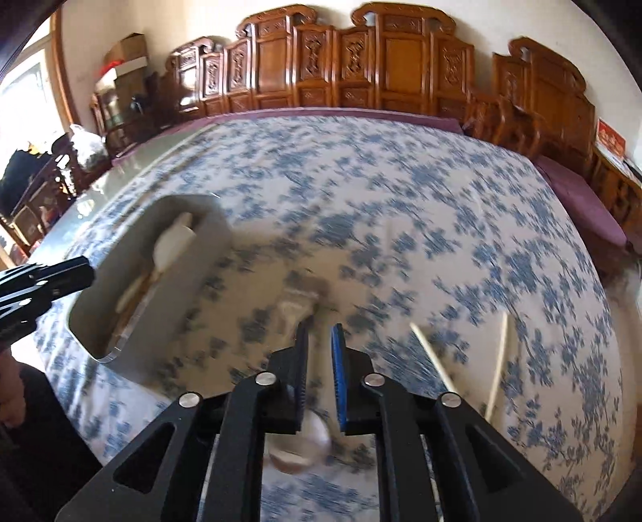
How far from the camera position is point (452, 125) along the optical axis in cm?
82.9

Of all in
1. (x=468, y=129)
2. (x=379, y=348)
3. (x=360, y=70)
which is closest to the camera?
(x=379, y=348)

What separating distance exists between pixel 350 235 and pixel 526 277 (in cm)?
21.6

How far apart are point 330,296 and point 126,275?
9.74 inches

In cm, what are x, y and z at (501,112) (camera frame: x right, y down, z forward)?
(51.5, -44.9, 44.6)

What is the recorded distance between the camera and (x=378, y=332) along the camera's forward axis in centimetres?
19.2

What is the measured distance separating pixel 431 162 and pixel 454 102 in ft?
2.901

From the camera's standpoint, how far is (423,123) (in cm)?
84.8

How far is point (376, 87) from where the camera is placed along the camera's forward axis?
3.086 feet

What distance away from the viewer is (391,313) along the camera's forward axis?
202 millimetres

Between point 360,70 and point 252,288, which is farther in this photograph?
point 360,70

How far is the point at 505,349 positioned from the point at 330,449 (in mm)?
167

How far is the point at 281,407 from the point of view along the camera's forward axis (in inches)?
2.68

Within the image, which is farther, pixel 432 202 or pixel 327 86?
pixel 327 86

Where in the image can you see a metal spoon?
[299,446]

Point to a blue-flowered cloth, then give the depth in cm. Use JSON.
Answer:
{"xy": [401, 193], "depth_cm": 31.3}

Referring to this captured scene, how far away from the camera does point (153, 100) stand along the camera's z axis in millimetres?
1249

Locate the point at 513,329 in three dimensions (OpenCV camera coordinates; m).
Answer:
(0.182, 0.055, 0.174)

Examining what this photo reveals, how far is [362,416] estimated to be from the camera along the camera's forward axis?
0.067 m
